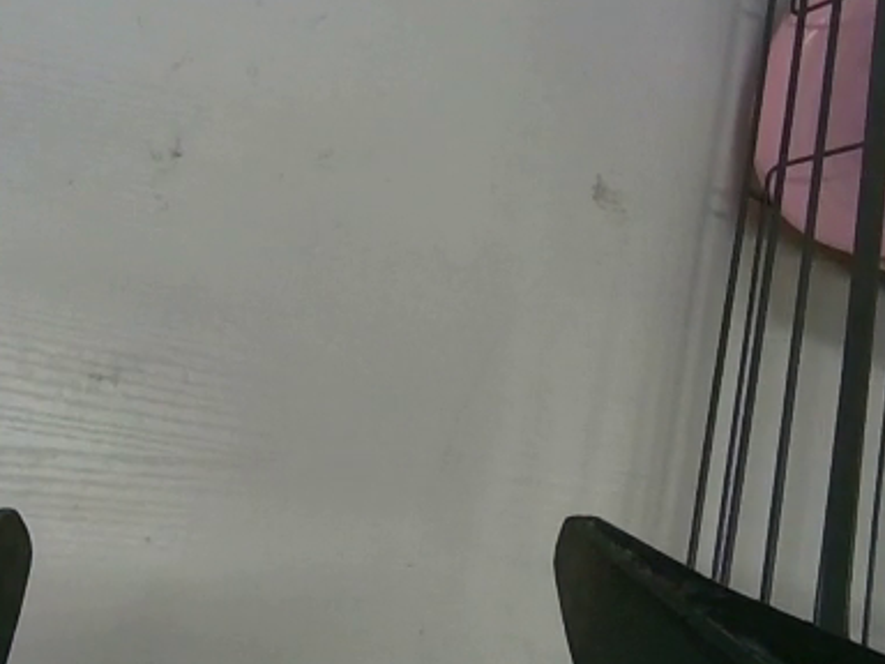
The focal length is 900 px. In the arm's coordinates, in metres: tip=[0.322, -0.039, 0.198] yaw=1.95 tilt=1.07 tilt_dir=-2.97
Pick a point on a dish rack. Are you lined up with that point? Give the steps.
Dish rack: at (870, 492)
Going straight down, the gripper lands at: (131, 548)
Gap right in the picture ≈ 0.351 m
Gap up in the picture ≈ 0.030 m
Picture right, in the arm's axes = (cos(yaw), sin(yaw)) = (cos(1.95), sin(1.95)) = (-0.370, 0.929)
Picture up, in the arm's axes = (-sin(yaw), cos(yaw)) = (-0.929, -0.370)
Move = gap right · picture right + gap up · picture up = 0.351 · (-0.370, 0.929) + 0.030 · (-0.929, -0.370) = (-0.158, 0.315) m
Goal = tip + move = (0.322, -0.039) + (-0.158, 0.315) = (0.164, 0.276) m
Distance to move = √((-0.158)² + 0.315²) = 0.352 m
Lined up (within 0.02 m)? 0.352 ≥ 0.02, so no
